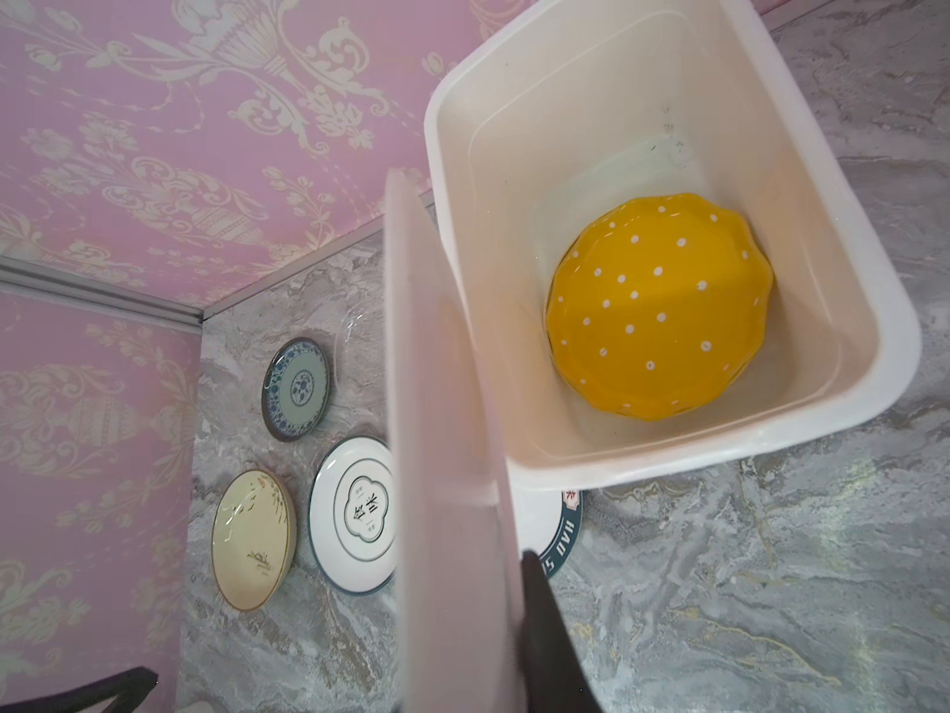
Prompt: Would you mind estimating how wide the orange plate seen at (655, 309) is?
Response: approx. 19.4 centimeters

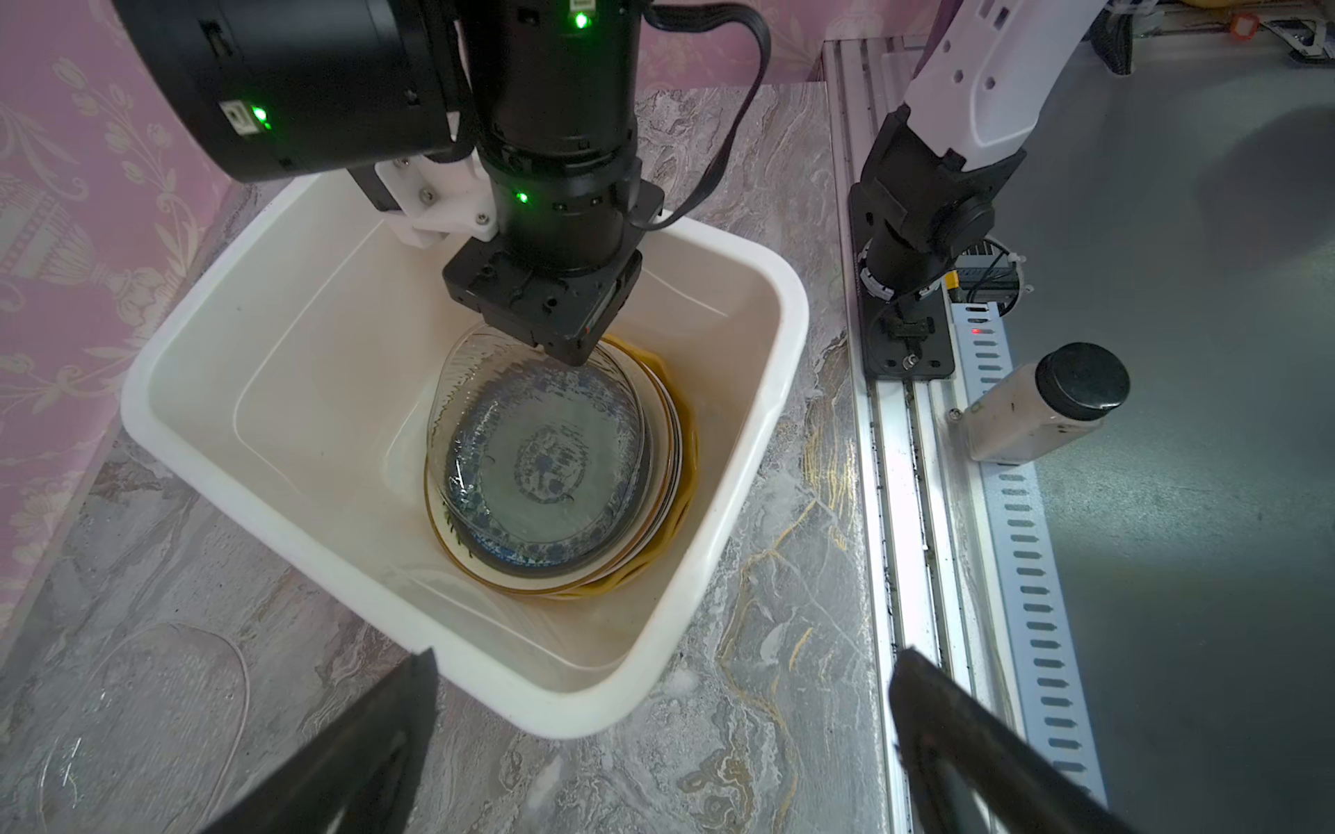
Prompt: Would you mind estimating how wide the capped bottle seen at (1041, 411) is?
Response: approx. 5.6 centimeters

